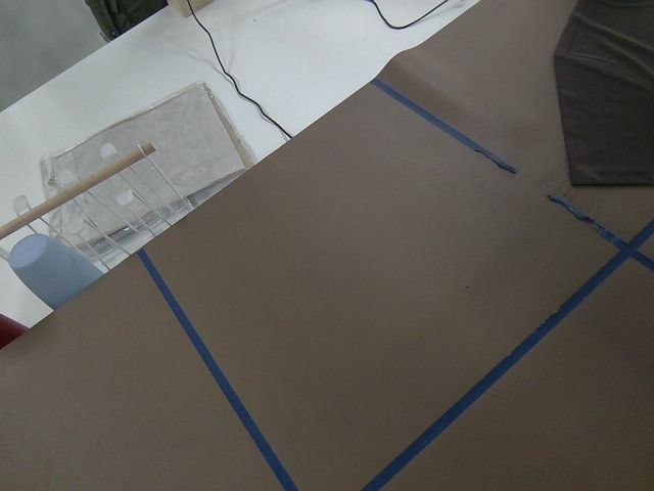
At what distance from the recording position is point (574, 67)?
62.0cm

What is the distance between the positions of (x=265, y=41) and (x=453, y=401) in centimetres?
81.0

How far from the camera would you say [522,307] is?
47.2cm

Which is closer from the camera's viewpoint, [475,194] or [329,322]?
[329,322]

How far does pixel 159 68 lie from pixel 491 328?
867mm

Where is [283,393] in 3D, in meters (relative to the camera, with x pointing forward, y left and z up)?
(0.479, 0.044, -0.146)

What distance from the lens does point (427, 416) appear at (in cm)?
43.9

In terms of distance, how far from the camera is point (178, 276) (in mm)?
580

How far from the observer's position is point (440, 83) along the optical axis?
25.79 inches

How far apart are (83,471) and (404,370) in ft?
1.12

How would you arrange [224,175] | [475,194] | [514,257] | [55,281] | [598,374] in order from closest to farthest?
[598,374] < [514,257] < [475,194] < [55,281] < [224,175]

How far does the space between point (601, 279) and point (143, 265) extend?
1.709ft

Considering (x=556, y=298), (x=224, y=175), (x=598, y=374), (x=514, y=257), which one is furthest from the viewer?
(x=224, y=175)

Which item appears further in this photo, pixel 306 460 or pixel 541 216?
pixel 541 216

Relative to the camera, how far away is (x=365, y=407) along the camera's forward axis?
45.5 centimetres

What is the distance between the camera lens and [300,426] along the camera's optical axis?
458 mm

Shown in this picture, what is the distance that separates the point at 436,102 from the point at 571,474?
458mm

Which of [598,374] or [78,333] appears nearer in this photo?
[598,374]

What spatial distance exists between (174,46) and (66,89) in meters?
0.25

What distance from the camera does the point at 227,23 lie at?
1.03m

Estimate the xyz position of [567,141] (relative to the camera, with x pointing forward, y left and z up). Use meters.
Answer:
(0.562, -0.284, 0.126)

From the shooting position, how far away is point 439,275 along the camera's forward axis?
20.02 inches

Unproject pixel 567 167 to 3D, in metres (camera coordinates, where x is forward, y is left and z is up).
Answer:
(0.545, -0.275, 0.093)
